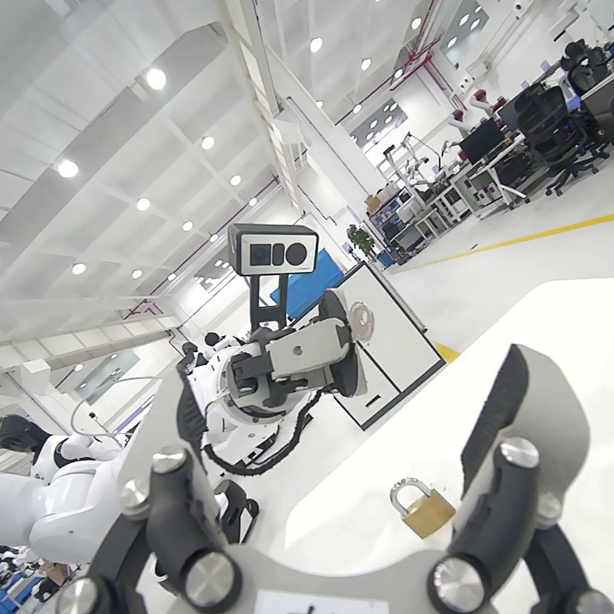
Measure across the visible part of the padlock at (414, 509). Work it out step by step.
Physical size ≈ 4.4 cm
Endpoints: (403, 521), (434, 489)
Apparent size = √((434 − 403)² + (521 − 489)²) = 45 px
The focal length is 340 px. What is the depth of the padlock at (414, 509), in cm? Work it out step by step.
Distance from the camera = focal length × physical size / apparent size = 340 × 4.4 / 45 = 33.2 cm
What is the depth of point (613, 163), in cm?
309.9
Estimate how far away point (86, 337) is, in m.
5.666
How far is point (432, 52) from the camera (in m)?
5.862
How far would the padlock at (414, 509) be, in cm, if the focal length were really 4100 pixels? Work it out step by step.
Distance from the camera = focal length × physical size / apparent size = 4100 × 4.4 / 45 = 400.9 cm
